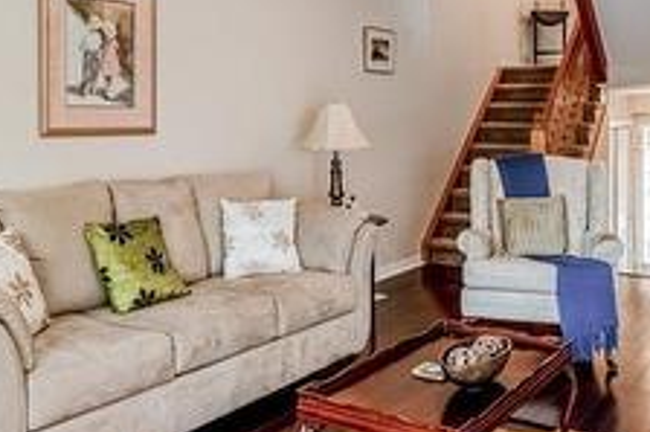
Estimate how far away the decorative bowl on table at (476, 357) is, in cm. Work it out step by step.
Endpoints: (441, 367), (512, 349)
Real size ≈ 22.9 cm
Size in pixels = √((512 − 441)² + (367 − 349)²) = 73 px
Focal length ≈ 780 px
Depth = focal length × real size / size in pixels = 780 × 22.9 / 73 = 244.7 cm
